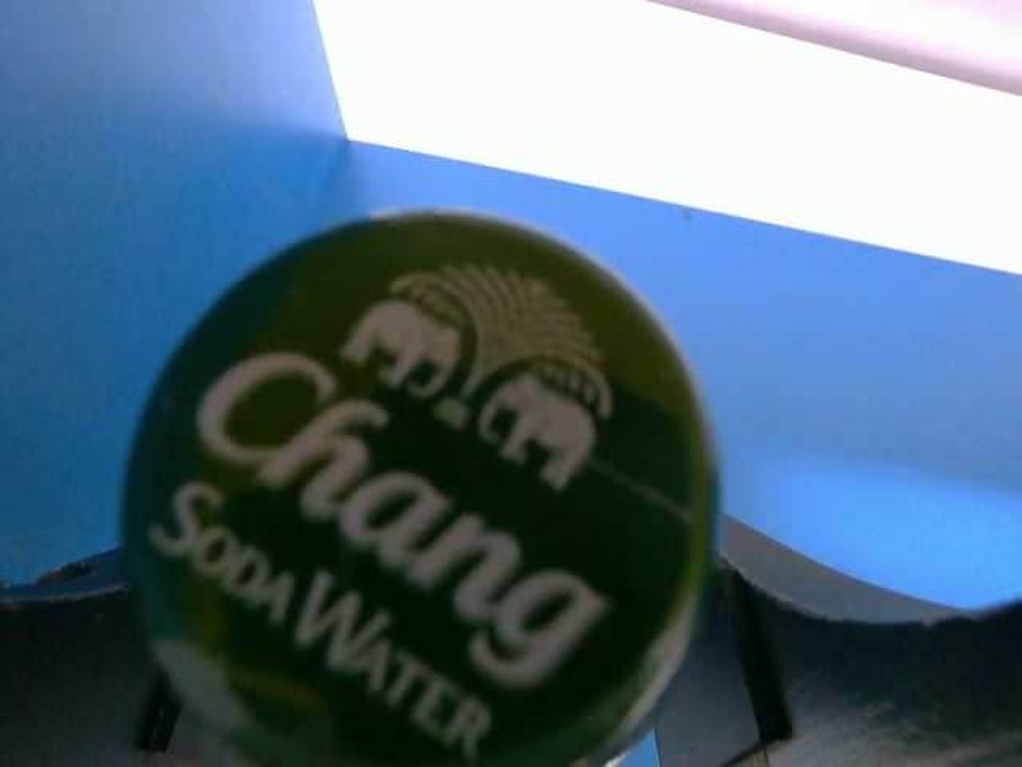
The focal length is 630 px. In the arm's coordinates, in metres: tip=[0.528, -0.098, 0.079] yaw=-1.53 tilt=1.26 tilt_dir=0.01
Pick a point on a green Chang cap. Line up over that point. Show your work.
Green Chang cap: at (420, 499)
Going straight down, the gripper lands at: (475, 498)
Gap right in the image ≈ -0.010 m
Gap up in the image ≈ -0.025 m
Image right, in the arm's axes = (cos(yaw), sin(yaw)) = (cos(-1.53), sin(-1.53)) = (0.041, -0.999)
Image up, in the arm's axes = (-sin(yaw), cos(yaw)) = (0.999, 0.041)
Move = gap right × image right + gap up × image up = -0.010 × (0.041, -0.999) + (-0.025) × (0.999, 0.041) = (-0.025, 0.009) m
New position = tip + move = (0.528, -0.098) + (-0.025, 0.009) = (0.503, -0.089) m
Distance to move = √((-0.025)² + 0.009²) = 0.027 m
Lined up already (within 0.02 m)? 0.027 ≥ 0.02, so no
